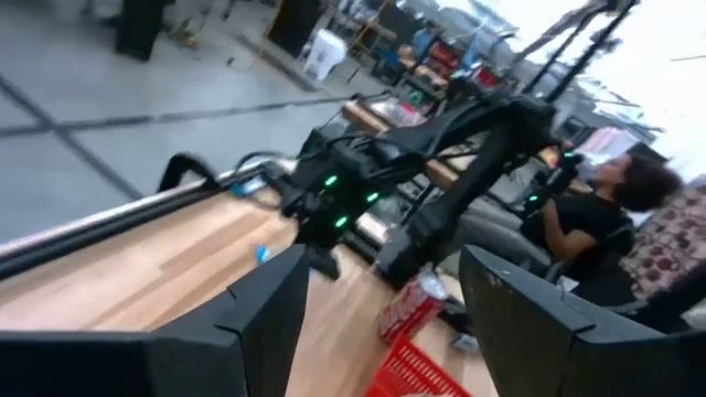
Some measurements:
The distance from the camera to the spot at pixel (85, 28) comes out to 2.90 m.
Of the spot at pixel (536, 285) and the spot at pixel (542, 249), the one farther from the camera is the spot at pixel (542, 249).
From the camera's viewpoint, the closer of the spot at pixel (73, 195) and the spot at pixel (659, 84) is the spot at pixel (73, 195).
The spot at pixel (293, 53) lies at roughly 5.69 m from the camera.
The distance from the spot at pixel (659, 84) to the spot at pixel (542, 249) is 3.51 m.
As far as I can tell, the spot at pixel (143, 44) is 2.93 m from the camera.
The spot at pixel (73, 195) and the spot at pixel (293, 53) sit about 4.76 m from each other.
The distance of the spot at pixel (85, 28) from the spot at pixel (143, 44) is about 0.48 m.
